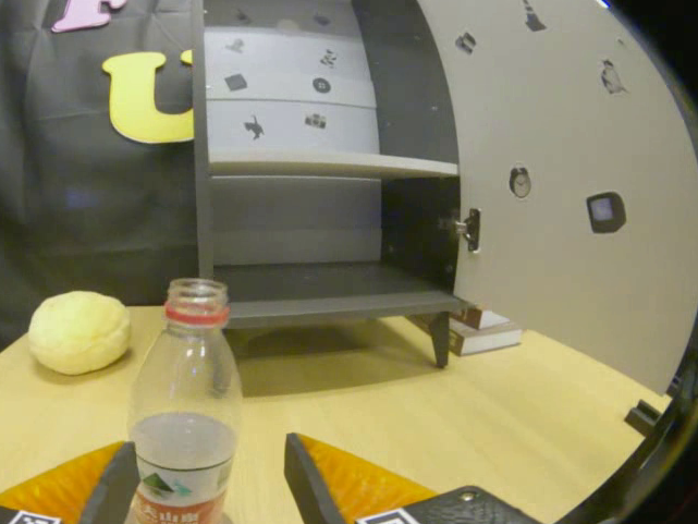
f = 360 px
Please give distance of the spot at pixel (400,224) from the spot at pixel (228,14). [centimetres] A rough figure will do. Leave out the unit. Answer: 68
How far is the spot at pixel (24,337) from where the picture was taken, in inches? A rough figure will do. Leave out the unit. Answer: 19
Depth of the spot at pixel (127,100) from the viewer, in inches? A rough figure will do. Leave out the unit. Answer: 26
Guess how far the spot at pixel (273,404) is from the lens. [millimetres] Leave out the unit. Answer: 434
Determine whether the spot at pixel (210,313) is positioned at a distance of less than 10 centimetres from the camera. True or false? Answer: false
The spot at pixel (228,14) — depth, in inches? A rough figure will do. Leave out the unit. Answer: 24
